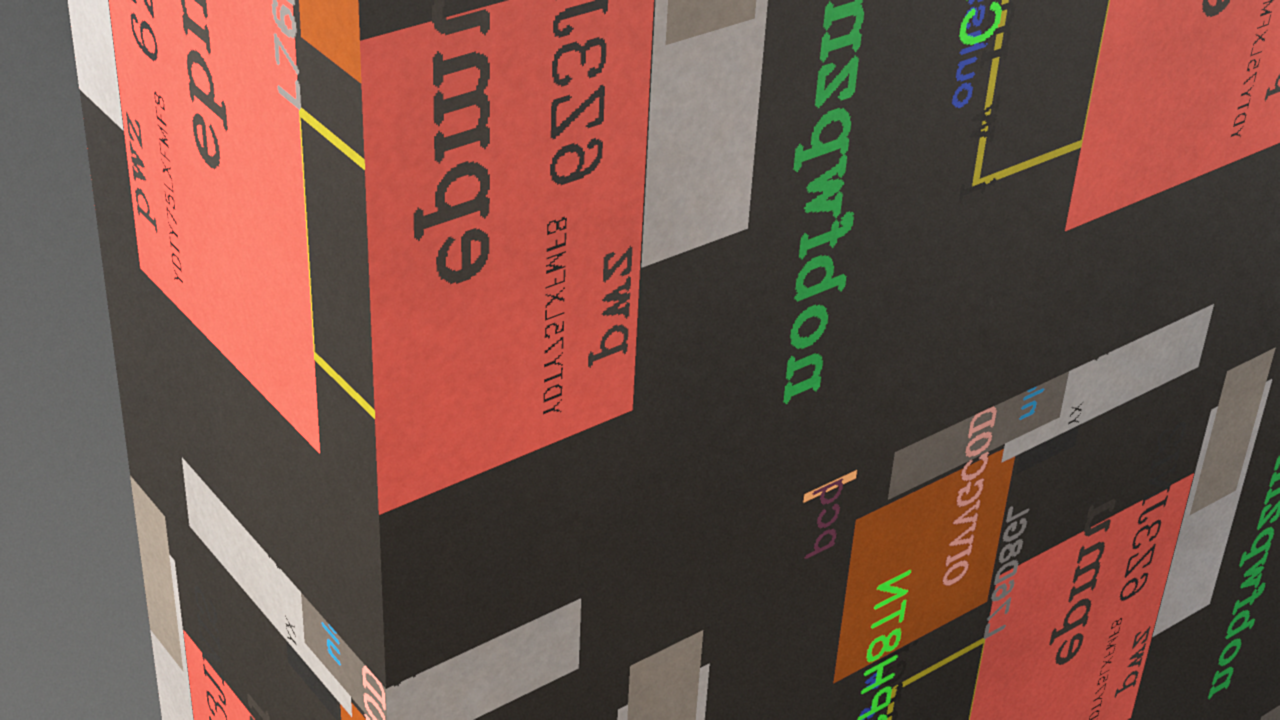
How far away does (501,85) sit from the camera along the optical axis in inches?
5.80

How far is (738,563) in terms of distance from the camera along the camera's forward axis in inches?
7.72

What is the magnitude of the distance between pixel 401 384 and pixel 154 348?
4.7cm

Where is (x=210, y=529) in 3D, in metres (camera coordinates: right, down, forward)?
(-0.042, 0.017, 0.198)

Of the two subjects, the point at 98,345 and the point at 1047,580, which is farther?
the point at 98,345

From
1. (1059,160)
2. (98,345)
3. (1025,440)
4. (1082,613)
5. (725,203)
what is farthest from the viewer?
(98,345)

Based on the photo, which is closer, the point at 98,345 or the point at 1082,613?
the point at 1082,613

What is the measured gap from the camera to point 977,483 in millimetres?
216

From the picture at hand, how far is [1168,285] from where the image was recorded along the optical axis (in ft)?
0.722

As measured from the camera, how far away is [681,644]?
0.646ft

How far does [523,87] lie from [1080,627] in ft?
0.424

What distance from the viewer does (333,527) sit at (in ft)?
0.560

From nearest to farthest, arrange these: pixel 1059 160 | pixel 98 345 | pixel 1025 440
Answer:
pixel 1059 160, pixel 1025 440, pixel 98 345

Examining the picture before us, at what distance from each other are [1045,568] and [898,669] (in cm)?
2.3

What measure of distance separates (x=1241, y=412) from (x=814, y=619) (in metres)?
0.069

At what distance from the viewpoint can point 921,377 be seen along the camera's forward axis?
0.655ft

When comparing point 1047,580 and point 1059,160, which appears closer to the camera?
point 1059,160

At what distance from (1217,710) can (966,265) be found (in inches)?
4.78

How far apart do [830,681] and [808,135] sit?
7.2cm

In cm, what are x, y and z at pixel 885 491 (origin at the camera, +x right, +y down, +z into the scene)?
(2.5, 1.3, 20.6)

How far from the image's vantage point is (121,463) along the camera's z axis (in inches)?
15.92

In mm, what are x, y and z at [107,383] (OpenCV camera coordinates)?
(-113, 5, 426)

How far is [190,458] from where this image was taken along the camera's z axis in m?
0.196
